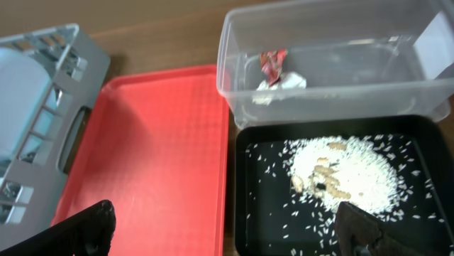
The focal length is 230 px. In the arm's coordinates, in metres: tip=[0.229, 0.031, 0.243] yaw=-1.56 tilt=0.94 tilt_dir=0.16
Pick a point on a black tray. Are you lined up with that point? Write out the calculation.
Black tray: at (262, 196)
Going straight down, the gripper lands at: (262, 239)
Error right in the picture ≈ 0.005 m
Error up in the picture ≈ 0.057 m
Picture right, in the arm's axes = (cos(yaw), sin(yaw)) = (cos(-1.56), sin(-1.56)) = (0.011, -1.000)
Picture up, in the arm's axes = (-sin(yaw), cos(yaw)) = (1.000, 0.011)
Move = error right × picture right + error up × picture up = 0.005 × (0.011, -1.000) + 0.057 × (1.000, 0.011) = (0.057, -0.004) m
Target = tip + move = (0.229, 0.031) + (0.057, -0.004) = (0.286, 0.027) m
Distance to move = √(0.057² + (-0.004)²) = 0.057 m
Lined up (within 0.02 m)? 0.057 ≥ 0.02, so no
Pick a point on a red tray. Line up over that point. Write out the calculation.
Red tray: at (150, 163)
Going straight down, the gripper lands at: (262, 239)
Error right in the picture ≈ -0.188 m
Error up in the picture ≈ 0.122 m
Picture right, in the arm's axes = (cos(yaw), sin(yaw)) = (cos(-1.56), sin(-1.56)) = (0.011, -1.000)
Picture up, in the arm's axes = (-sin(yaw), cos(yaw)) = (1.000, 0.011)
Move = error right × picture right + error up × picture up = -0.188 × (0.011, -1.000) + 0.122 × (1.000, 0.011) = (0.120, 0.189) m
Target = tip + move = (0.229, 0.031) + (0.120, 0.189) = (0.349, 0.220) m
Distance to move = √(0.120² + 0.189²) = 0.224 m
Already lined up (within 0.02 m)? 0.224 ≥ 0.02, so no
